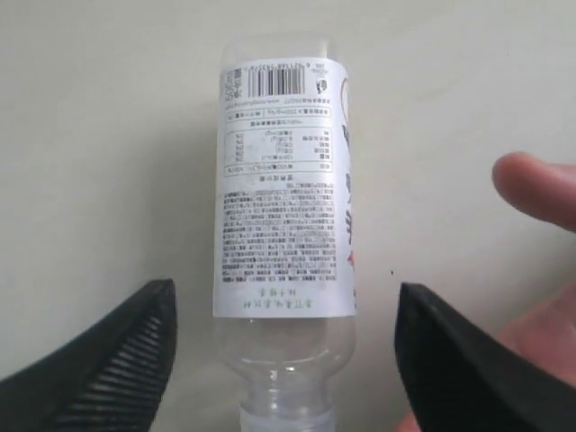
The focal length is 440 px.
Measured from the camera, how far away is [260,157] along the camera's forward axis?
0.189m

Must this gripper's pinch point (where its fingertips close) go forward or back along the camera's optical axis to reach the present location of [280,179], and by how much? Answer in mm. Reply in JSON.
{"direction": "forward", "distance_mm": 66}

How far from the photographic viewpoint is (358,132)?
0.826 ft

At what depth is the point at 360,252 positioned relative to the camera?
23.8 centimetres

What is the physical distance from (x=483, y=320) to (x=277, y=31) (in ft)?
0.651

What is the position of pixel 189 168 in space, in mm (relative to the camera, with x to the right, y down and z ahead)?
(-56, -16, 254)

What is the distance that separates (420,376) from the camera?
0.102 m

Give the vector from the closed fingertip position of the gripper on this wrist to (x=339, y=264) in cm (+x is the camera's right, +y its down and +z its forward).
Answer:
(2.0, -0.4, 6.2)

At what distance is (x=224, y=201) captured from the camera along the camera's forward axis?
190 mm

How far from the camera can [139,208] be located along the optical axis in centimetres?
25.1

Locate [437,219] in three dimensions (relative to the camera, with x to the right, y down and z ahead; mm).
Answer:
(81, 12, 238)

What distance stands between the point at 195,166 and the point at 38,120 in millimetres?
102

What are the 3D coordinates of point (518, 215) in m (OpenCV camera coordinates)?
(0.123, 0.010, 0.236)

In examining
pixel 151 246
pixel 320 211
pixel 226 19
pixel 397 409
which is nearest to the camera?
pixel 320 211

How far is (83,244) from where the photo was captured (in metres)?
0.250

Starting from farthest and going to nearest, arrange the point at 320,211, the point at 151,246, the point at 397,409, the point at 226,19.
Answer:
the point at 226,19, the point at 151,246, the point at 397,409, the point at 320,211

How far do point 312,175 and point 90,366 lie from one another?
0.409ft

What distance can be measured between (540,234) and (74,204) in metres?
0.255

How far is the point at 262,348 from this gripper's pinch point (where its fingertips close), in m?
0.076

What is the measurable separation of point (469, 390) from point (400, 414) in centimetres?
16.1

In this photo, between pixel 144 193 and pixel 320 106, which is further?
pixel 144 193

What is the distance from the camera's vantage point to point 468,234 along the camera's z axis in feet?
0.773

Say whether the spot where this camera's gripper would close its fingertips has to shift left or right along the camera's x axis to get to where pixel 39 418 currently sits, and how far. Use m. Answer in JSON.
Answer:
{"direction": "left", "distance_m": 0.034}

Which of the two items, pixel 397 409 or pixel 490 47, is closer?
pixel 397 409

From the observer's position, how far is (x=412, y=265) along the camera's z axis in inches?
9.22

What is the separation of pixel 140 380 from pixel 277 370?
4.07 inches
